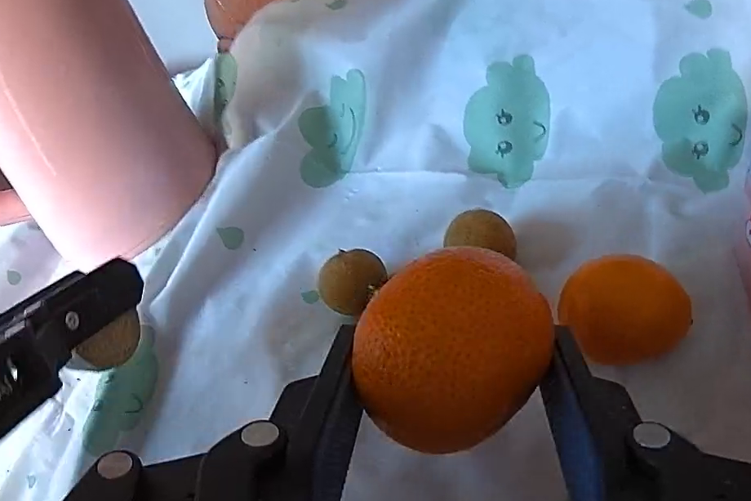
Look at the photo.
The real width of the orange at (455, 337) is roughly 4 cm.
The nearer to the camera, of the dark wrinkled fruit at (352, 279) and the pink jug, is the dark wrinkled fruit.
